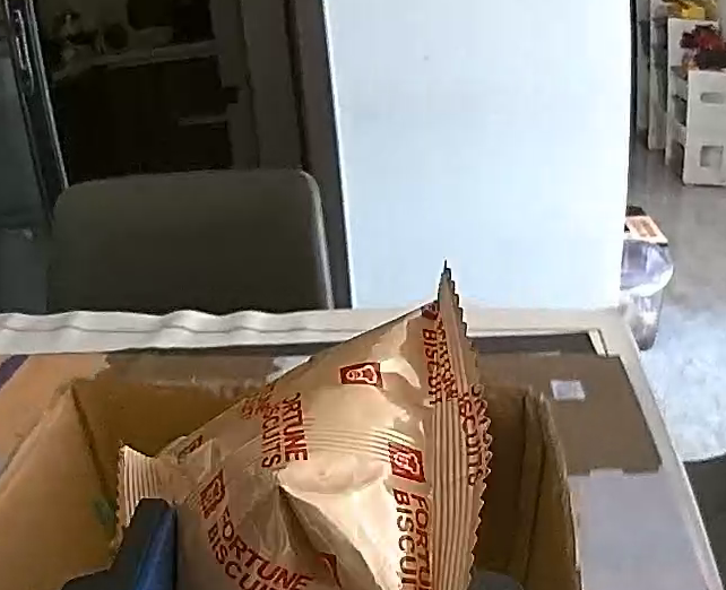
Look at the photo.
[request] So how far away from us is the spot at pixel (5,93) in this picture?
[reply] Maybe 1575 millimeters.
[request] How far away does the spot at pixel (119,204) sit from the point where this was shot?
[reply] I'd estimate 846 millimeters.
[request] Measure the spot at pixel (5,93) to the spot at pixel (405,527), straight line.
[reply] My estimate is 1835 millimeters.
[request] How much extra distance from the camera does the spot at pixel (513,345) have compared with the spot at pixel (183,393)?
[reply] 312 millimeters.
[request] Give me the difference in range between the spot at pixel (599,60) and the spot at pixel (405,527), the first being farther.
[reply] 1189 millimeters.
